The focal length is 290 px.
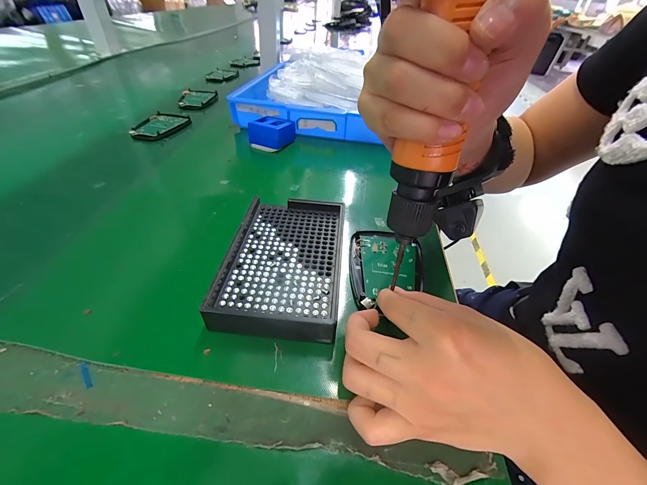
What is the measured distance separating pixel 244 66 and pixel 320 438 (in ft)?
3.030

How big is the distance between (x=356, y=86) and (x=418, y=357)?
55.4 cm

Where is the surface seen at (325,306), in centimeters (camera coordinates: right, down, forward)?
(0.1, 4.5, 20.5)

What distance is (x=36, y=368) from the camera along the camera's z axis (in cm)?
17.9

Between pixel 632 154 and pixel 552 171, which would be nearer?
pixel 632 154

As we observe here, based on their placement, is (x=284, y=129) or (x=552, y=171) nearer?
(x=552, y=171)

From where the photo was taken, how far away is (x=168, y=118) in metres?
0.478

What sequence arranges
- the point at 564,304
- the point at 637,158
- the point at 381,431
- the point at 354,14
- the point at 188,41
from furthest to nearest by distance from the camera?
the point at 354,14, the point at 188,41, the point at 564,304, the point at 637,158, the point at 381,431

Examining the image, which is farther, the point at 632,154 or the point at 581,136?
the point at 581,136

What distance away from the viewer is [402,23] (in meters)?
0.118

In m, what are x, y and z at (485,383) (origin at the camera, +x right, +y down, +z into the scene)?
(0.074, 0.065, 0.132)

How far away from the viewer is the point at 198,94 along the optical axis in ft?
1.913

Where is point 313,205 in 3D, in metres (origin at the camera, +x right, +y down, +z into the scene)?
(-0.010, -0.037, 0.285)

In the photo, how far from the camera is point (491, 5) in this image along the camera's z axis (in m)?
0.111

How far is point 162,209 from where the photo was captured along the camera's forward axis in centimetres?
50.6

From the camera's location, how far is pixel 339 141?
17.96 inches

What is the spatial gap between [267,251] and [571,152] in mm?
306

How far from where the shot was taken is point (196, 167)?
488mm

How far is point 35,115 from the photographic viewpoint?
0.458 metres

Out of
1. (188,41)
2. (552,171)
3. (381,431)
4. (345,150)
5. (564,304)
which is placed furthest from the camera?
(188,41)

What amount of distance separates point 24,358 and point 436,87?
0.924ft

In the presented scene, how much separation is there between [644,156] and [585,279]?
0.087m

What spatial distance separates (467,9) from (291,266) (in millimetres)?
182
